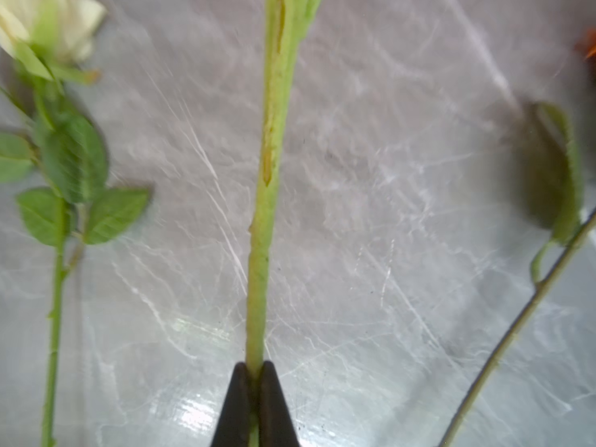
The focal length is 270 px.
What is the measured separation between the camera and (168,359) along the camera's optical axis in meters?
0.170

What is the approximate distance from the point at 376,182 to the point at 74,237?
0.214 m

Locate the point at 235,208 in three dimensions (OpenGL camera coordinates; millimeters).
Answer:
(-44, 10, -181)

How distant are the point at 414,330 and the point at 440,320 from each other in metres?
0.017

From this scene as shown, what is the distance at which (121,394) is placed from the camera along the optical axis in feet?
0.541

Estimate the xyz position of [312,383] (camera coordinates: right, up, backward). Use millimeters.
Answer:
(8, -96, -178)

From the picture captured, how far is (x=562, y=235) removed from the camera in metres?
0.197

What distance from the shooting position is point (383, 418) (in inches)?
7.12

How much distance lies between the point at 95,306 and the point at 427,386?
224 mm

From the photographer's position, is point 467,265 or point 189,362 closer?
point 189,362

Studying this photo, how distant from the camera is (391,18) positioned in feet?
0.661

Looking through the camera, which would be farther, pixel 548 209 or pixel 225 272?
pixel 548 209

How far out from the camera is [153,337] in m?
0.170

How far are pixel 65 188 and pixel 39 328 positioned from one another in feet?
0.308

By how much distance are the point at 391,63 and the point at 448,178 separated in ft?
0.272

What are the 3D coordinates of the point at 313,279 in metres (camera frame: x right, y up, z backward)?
(0.009, -0.035, -0.183)

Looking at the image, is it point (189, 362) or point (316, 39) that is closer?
point (189, 362)

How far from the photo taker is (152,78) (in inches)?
7.18

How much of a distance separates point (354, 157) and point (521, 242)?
0.116 metres

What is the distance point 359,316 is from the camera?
18.4 centimetres

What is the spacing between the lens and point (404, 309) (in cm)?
18.7
